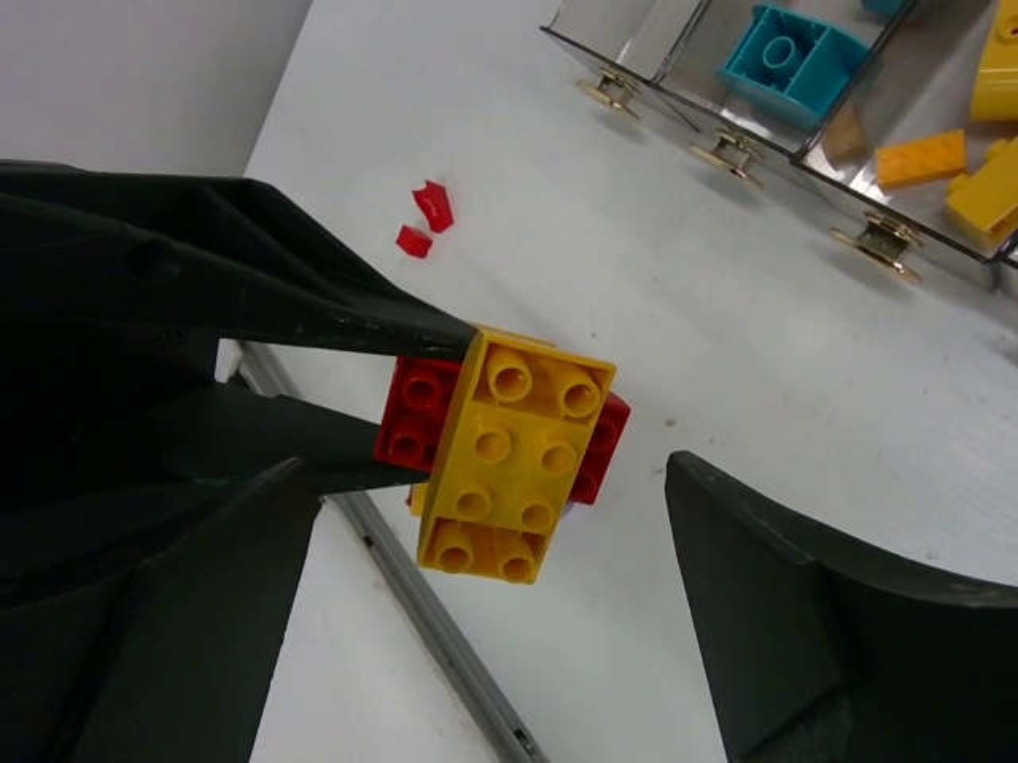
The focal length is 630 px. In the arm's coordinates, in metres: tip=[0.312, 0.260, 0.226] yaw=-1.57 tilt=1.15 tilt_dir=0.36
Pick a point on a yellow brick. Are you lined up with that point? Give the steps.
Yellow brick: at (528, 398)
Spot straight below the gripper: (490, 467)
Gap right in the picture: about 0.011 m
Gap up in the picture: about 0.015 m
Picture right, in the arm's axes = (cos(yaw), sin(yaw)) = (cos(-1.57), sin(-1.57)) = (0.001, -1.000)
Picture up, in the arm's axes = (-sin(yaw), cos(yaw)) = (1.000, 0.001)
Move = gap right * picture right + gap up * picture up = 0.011 * (0.001, -1.000) + 0.015 * (1.000, 0.001) = (0.015, -0.011) m
New position = tip + move = (0.312, 0.260) + (0.015, -0.011) = (0.327, 0.249) m
Length of the move = sqrt(0.015^2 + (-0.011)^2) = 0.019 m
Lined up (within 0.02 m)? 0.019 < 0.02, so yes
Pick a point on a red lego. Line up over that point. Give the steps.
Red lego: at (595, 476)
Spot straight below the gripper: (490, 467)
Gap right in the picture: about 0.006 m
Gap up in the picture: about -0.002 m
Picture right, in the arm's axes = (cos(yaw), sin(yaw)) = (cos(-1.57), sin(-1.57)) = (0.001, -1.000)
Picture up, in the arm's axes = (-sin(yaw), cos(yaw)) = (1.000, 0.001)
Move = gap right * picture right + gap up * picture up = 0.006 * (0.001, -1.000) + (-0.002) * (1.000, 0.001) = (-0.002, -0.006) m
New position = tip + move = (0.312, 0.260) + (-0.002, -0.006) = (0.310, 0.254) m
Length of the move = sqrt((-0.002)^2 + (-0.006)^2) = 0.006 m
Lined up to begin with (within 0.02 m)? 0.006 < 0.02, so yes
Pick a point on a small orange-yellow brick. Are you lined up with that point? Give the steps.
Small orange-yellow brick: at (913, 162)
Spot straight below the gripper: (490, 467)
Gap right in the picture: about 0.078 m
Gap up in the picture: about 0.127 m
Picture right, in the arm's axes = (cos(yaw), sin(yaw)) = (cos(-1.57), sin(-1.57)) = (0.001, -1.000)
Picture up, in the arm's axes = (-sin(yaw), cos(yaw)) = (1.000, 0.001)
Move = gap right * picture right + gap up * picture up = 0.078 * (0.001, -1.000) + 0.127 * (1.000, 0.001) = (0.127, -0.078) m
New position = tip + move = (0.312, 0.260) + (0.127, -0.078) = (0.439, 0.182) m
Length of the move = sqrt(0.127^2 + (-0.078)^2) = 0.149 m
Lined up (within 0.02 m)? 0.149 >= 0.02, so no
